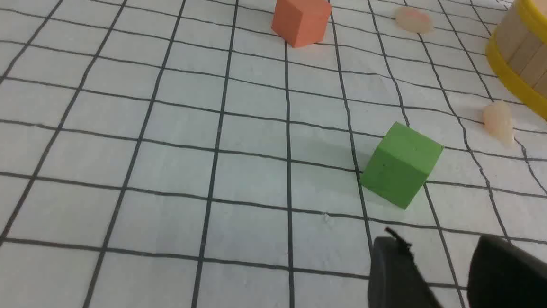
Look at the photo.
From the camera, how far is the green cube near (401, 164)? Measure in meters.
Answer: 0.256 meters, roughly.
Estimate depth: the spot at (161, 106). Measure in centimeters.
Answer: 29.5 centimeters or so.
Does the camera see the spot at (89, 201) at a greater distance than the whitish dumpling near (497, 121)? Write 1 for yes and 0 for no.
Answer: 0
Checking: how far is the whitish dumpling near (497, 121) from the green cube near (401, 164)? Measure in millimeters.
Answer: Looks like 162 millimeters.
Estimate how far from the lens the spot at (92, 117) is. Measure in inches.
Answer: The depth is 10.8 inches.
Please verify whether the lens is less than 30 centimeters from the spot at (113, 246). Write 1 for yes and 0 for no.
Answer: 1
